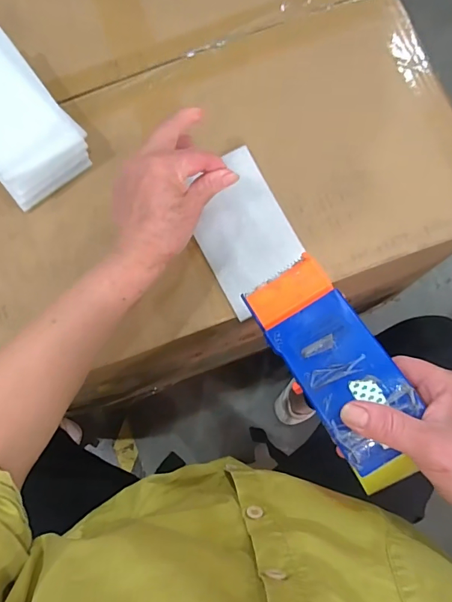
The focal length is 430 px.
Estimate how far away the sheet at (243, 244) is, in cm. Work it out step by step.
Edges: (245, 146), (240, 320)
Physical size ≈ 15.5 cm
Size in pixels = √((245 - 240)² + (320 - 146)²) = 174 px
Depth = focal length · physical size / size in pixels = 430 · 15.5 / 174 = 38.3 cm
